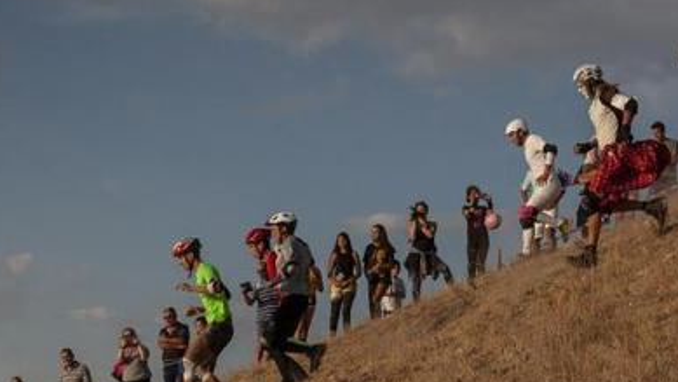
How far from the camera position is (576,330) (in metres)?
10.3

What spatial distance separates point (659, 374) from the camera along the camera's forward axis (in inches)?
305

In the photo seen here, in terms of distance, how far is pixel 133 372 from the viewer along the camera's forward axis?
1966cm

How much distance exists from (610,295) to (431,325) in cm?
484

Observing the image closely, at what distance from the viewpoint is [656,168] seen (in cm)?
1288

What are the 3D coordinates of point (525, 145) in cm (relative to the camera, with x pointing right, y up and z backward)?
(239, 58, -1441)

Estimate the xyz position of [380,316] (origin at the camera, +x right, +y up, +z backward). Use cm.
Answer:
(75, -225, -1999)

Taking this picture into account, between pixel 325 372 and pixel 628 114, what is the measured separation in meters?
5.24

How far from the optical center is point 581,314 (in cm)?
1089

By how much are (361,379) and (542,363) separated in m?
3.89

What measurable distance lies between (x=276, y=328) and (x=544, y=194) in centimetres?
375

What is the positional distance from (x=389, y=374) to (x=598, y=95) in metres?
4.00

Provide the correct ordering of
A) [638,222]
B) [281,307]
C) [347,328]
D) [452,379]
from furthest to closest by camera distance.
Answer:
[347,328] > [638,222] > [281,307] > [452,379]

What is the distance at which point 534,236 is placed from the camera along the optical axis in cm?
1915

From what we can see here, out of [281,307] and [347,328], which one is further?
[347,328]

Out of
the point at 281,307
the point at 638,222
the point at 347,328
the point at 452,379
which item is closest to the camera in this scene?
the point at 452,379

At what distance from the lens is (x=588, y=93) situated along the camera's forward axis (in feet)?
43.0

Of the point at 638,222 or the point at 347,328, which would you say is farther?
the point at 347,328

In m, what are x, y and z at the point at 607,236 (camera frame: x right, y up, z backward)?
(3.81, -0.65, -15.97)

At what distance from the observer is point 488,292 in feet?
53.7

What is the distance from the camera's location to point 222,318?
13647 mm

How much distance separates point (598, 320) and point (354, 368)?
4369 mm
